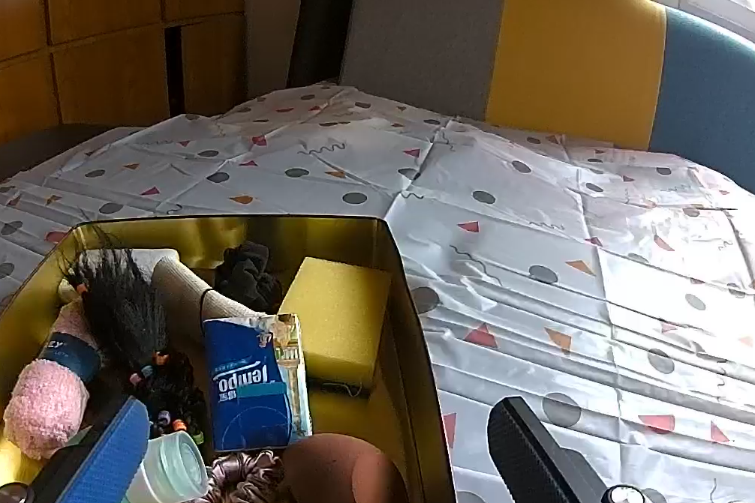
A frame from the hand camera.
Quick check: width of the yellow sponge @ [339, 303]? approx. 6.7 centimeters
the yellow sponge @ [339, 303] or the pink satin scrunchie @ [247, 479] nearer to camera the pink satin scrunchie
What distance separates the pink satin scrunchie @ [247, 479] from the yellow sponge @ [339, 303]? approx. 13.6 centimeters
